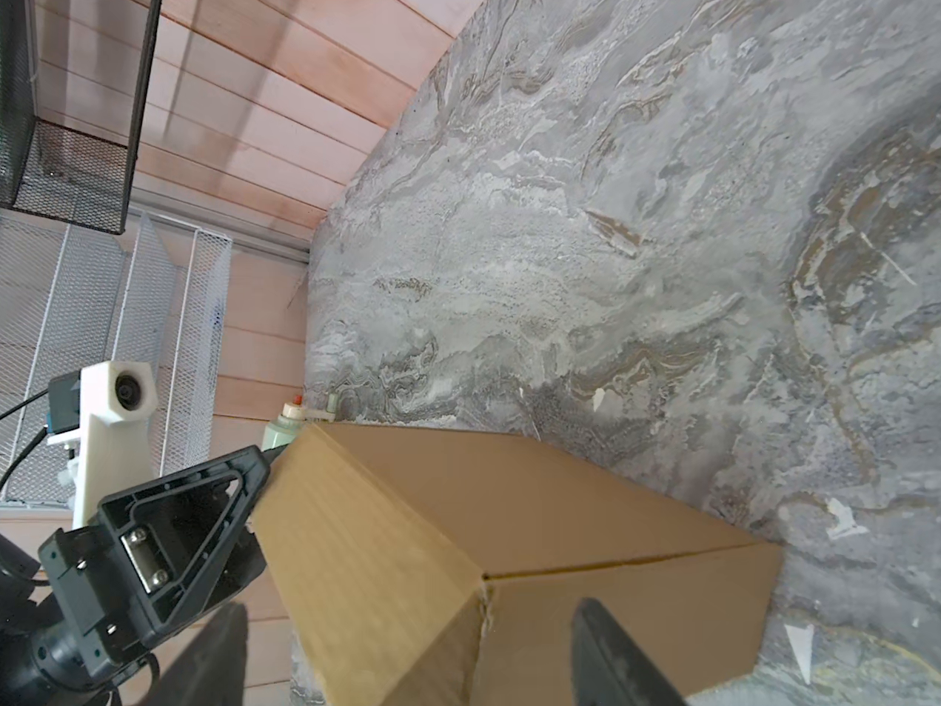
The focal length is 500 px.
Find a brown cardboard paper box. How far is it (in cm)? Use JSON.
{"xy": [438, 543], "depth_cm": 14.5}
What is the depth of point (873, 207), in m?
0.194
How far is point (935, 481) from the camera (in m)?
0.168
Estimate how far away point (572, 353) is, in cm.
30.9
